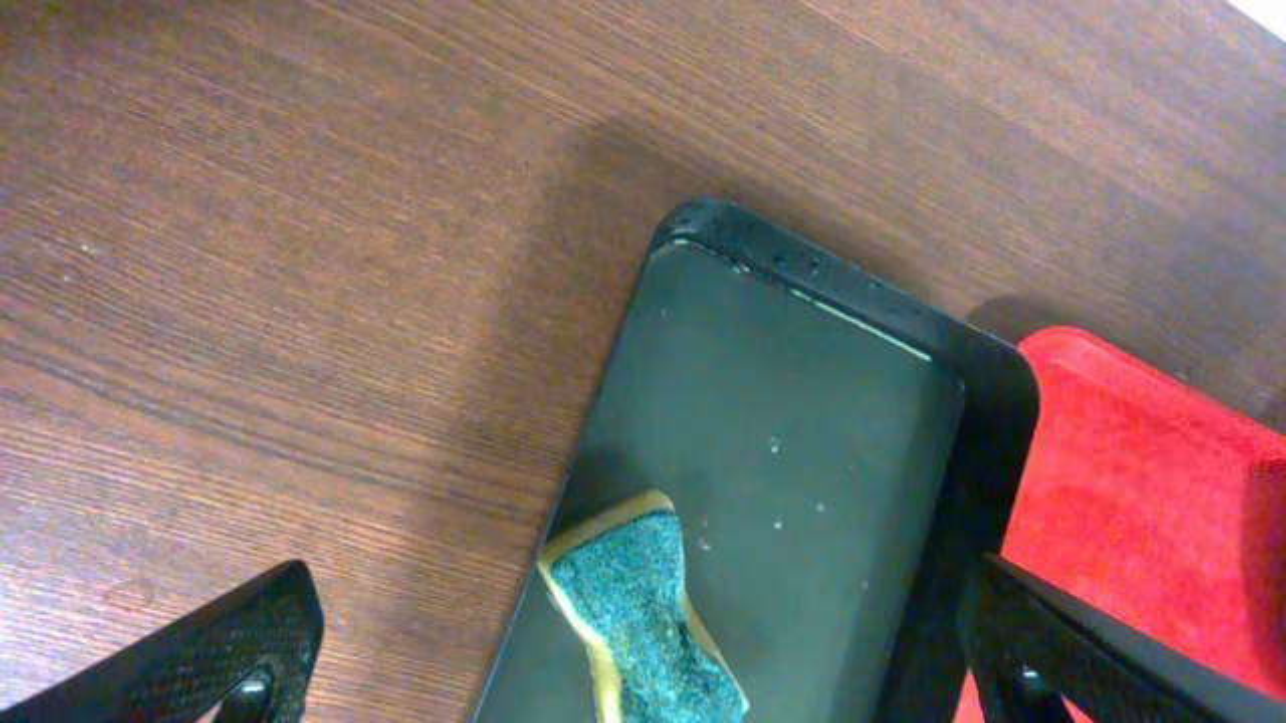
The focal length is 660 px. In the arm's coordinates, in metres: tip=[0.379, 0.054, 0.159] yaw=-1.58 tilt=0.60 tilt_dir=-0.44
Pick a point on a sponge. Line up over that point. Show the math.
Sponge: at (644, 615)
Spot straight below the gripper: (523, 480)
Gap right in the picture: about 0.041 m
Gap up in the picture: about -0.047 m
Picture right, in the arm's axes = (cos(yaw), sin(yaw)) = (cos(-1.58), sin(-1.58)) = (-0.009, -1.000)
Picture up, in the arm's axes = (-sin(yaw), cos(yaw)) = (1.000, -0.009)
Move = gap right * picture right + gap up * picture up = 0.041 * (-0.009, -1.000) + (-0.047) * (1.000, -0.009) = (-0.047, -0.041) m
Target = tip + move = (0.379, 0.054) + (-0.047, -0.041) = (0.332, 0.013) m
Length of the move = sqrt((-0.047)^2 + (-0.041)^2) = 0.062 m
Lined up before moving (within 0.02 m)? 0.062 >= 0.02, so no
